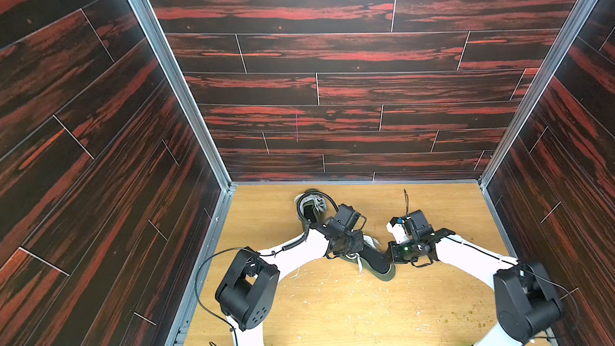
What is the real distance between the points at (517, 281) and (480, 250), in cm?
10.6
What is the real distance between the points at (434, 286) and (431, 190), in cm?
46.2
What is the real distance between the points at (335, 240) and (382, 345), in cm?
38.2
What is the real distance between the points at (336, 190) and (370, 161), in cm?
19.7
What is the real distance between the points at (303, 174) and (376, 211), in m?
0.367
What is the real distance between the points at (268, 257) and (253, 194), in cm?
74.6
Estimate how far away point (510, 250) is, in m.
1.061
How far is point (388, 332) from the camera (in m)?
0.830
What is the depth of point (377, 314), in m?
0.863
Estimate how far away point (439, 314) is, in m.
0.861
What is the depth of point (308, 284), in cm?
92.7
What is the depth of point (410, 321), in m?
0.851
